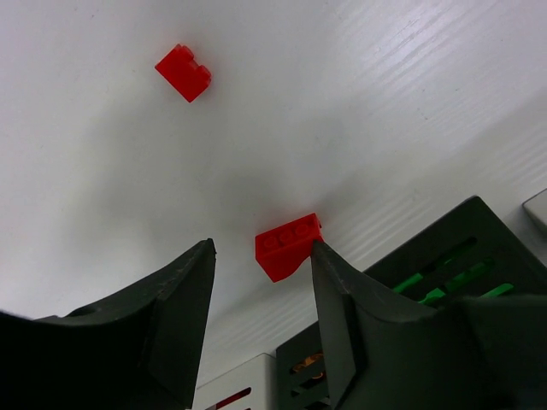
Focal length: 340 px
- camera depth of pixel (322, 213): 157 mm
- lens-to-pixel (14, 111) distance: 122 mm
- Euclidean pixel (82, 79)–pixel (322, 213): 109 mm
